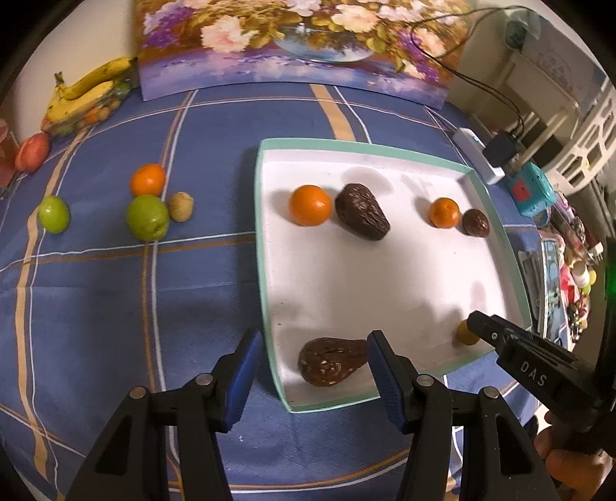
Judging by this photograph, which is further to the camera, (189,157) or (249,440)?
(189,157)

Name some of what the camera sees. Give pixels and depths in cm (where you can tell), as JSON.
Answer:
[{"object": "small yellow-green fruit", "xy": [466, 334], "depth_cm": 17.9}, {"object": "small tan fruit", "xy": [182, 201], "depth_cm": 17.5}, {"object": "flower painting", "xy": [293, 46]}]

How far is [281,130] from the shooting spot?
243mm

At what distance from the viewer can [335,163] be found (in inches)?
9.37

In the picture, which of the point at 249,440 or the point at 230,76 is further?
the point at 230,76

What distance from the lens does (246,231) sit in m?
0.195

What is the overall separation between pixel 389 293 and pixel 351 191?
0.093m

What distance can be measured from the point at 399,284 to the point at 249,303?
129 mm

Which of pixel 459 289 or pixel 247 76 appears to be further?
pixel 247 76

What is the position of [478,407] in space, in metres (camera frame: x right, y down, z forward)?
(0.057, 0.046, 0.055)

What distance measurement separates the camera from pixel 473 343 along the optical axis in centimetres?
17.8

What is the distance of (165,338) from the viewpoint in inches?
5.95

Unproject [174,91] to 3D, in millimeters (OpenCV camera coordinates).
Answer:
(-226, -295, 255)

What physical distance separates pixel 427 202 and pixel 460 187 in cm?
9.4

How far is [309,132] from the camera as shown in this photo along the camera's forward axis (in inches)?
9.68

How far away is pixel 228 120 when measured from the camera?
9.44 inches

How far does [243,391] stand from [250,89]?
15.34 inches

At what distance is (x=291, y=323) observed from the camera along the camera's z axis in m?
0.173
